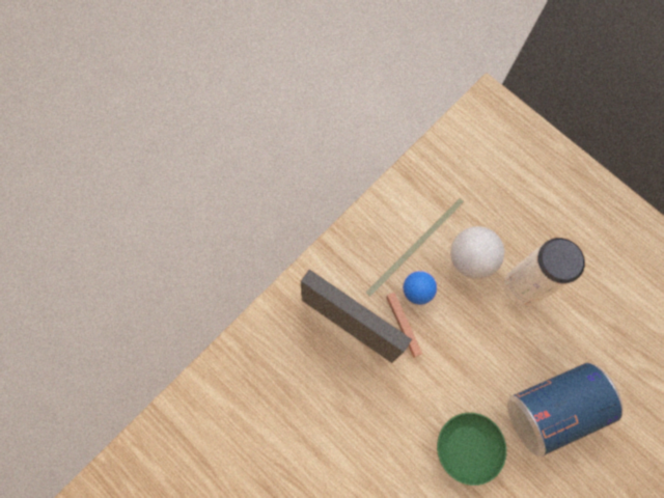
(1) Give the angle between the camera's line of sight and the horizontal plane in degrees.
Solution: 73°
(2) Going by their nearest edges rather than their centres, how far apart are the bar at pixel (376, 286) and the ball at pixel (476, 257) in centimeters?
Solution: 3.4 centimetres
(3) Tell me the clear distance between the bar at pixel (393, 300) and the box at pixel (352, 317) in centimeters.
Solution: 1.3 centimetres
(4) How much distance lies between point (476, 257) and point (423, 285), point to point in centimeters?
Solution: 7.2 centimetres
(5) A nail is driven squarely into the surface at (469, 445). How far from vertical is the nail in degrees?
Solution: 0°
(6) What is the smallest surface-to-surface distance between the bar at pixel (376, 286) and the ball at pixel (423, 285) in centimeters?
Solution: 2.1 centimetres
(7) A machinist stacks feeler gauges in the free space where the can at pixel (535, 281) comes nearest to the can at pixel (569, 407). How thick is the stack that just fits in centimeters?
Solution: 8.8 centimetres
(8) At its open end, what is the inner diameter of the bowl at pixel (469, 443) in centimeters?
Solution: 7.9 centimetres
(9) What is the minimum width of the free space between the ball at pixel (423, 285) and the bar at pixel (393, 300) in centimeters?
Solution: 1.0 centimetres
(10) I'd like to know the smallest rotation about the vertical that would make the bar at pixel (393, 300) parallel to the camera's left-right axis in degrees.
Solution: 67°
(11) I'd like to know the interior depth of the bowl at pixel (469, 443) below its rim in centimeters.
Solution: 2.0 centimetres
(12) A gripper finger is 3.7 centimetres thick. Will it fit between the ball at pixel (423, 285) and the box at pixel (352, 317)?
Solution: Yes
